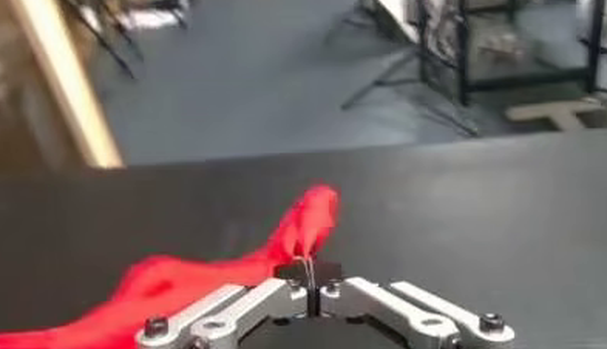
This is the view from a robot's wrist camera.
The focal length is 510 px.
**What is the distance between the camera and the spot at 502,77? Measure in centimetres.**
About 218.6 centimetres.

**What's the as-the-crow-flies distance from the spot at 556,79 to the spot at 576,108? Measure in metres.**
Estimated: 0.293 metres.

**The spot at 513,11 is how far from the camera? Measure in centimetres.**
About 296.6 centimetres from the camera.

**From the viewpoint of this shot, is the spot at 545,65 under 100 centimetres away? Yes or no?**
No.

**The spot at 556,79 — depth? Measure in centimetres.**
214.6 centimetres.

